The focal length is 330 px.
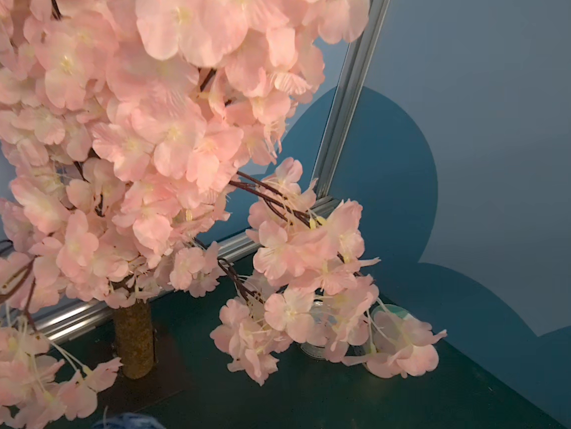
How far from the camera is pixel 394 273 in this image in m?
0.78

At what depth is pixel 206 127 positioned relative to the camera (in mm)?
188

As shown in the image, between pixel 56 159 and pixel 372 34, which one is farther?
pixel 372 34

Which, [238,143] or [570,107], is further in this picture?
[570,107]

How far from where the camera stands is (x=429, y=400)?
0.58 meters

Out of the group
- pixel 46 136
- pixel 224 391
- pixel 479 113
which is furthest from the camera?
pixel 479 113

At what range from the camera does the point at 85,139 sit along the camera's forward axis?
0.21 metres

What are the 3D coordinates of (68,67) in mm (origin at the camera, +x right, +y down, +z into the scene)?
(-126, -80, 183)

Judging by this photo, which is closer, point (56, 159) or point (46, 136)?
point (46, 136)

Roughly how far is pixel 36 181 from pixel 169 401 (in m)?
0.37

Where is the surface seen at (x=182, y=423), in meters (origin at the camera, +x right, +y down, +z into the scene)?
(-0.145, 0.279, 0.427)

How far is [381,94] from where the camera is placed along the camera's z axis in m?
0.70

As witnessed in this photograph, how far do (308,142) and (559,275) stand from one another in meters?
0.45

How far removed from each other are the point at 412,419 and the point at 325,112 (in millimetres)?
532

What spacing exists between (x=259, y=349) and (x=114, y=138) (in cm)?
16.7

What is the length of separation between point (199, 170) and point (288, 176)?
12.0 cm

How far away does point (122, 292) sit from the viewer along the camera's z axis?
0.30m

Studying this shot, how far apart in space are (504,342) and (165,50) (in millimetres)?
745

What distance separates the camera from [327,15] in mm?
179

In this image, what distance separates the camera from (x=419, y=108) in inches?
26.06

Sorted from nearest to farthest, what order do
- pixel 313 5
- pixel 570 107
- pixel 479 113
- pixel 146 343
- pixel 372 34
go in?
1. pixel 313 5
2. pixel 146 343
3. pixel 570 107
4. pixel 479 113
5. pixel 372 34

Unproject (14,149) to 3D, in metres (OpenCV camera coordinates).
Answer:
(-0.210, -0.049, 0.230)

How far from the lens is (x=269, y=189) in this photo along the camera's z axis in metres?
0.27
